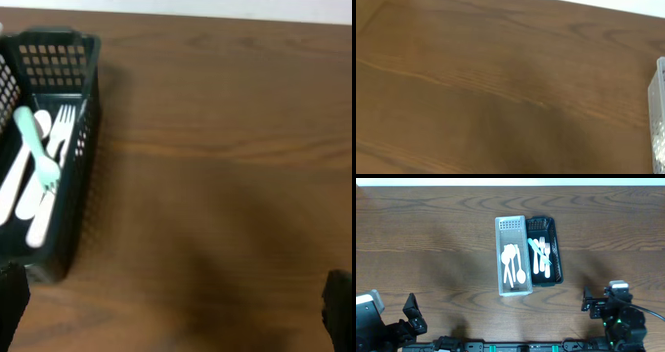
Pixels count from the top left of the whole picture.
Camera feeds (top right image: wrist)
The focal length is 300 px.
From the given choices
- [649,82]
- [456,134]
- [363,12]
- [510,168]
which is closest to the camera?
[510,168]

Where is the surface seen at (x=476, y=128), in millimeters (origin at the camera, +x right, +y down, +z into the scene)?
(-69, 82, 585)

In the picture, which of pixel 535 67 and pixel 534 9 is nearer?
pixel 535 67

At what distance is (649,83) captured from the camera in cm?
64.8

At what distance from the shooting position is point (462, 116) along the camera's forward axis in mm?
602

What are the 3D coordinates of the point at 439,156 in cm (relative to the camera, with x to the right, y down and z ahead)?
(-13.4, 13.1, 55.2)

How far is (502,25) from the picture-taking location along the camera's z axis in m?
0.76

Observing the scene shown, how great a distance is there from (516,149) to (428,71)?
0.27 m

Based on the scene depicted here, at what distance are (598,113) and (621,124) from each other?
0.05 metres

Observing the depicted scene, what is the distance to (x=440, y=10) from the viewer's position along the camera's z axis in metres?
0.80

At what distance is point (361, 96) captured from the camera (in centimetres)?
63.3

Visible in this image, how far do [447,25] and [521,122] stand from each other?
0.34 meters

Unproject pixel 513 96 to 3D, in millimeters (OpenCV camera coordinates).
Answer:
(5, 20, 630)

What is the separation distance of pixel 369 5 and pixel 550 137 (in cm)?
57.6

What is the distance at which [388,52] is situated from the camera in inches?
27.80

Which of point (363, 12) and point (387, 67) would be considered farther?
point (363, 12)

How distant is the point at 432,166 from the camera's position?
1.770 ft

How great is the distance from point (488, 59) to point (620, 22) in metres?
0.35

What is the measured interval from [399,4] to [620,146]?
2.205 ft

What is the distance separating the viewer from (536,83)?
0.65 m

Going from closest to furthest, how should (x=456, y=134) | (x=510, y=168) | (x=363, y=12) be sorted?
(x=510, y=168), (x=456, y=134), (x=363, y=12)

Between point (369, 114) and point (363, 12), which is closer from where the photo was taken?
point (369, 114)

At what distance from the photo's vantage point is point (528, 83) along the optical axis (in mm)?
649
